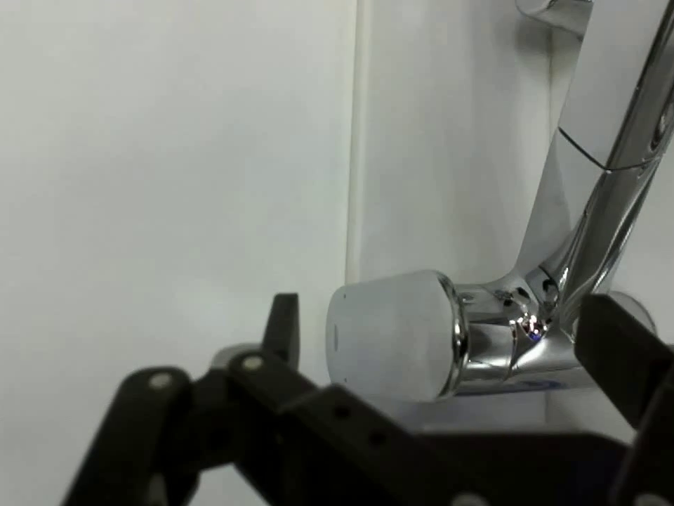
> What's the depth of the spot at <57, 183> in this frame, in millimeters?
I'd estimate 242 mm.
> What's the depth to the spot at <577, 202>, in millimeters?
The spot at <577, 202> sits about 214 mm away.
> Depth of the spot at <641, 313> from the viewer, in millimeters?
The spot at <641, 313> sits about 305 mm away.
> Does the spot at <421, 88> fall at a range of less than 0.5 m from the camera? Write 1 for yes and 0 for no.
1
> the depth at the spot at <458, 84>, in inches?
Somewhere near 13.8 in.
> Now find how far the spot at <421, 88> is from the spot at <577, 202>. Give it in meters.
Close to 0.157 m.
